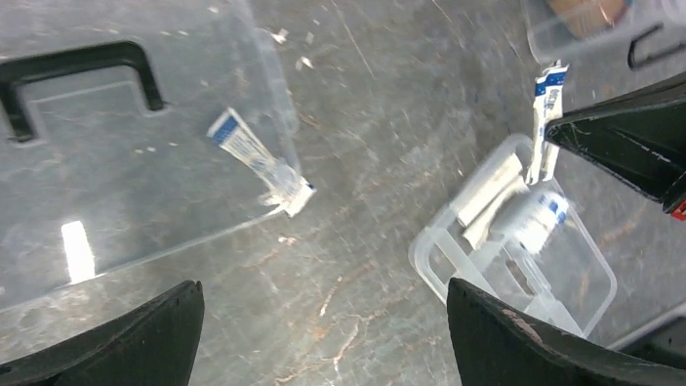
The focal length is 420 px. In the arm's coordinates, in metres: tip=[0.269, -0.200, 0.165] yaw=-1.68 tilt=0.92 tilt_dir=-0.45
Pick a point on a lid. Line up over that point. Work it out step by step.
Lid: at (73, 180)
Going straight down, the gripper lands at: (237, 257)
Offset right in the image ≈ -0.097 m
Offset up in the image ≈ 0.050 m
Image right, in the arm's axes = (cos(yaw), sin(yaw)) = (cos(-1.68), sin(-1.68)) = (-0.109, -0.994)
Image up, in the arm's axes = (-sin(yaw), cos(yaw)) = (0.994, -0.109)
Move = offset right · image right + offset up · image up = -0.097 · (-0.109, -0.994) + 0.050 · (0.994, -0.109) = (0.060, 0.091) m
New position = tip + move = (0.269, -0.200) + (0.060, 0.091) = (0.329, -0.109) m
Distance to move = √(0.060² + 0.091²) = 0.109 m
Already lined up (within 0.02 m)? 0.109 ≥ 0.02, so no
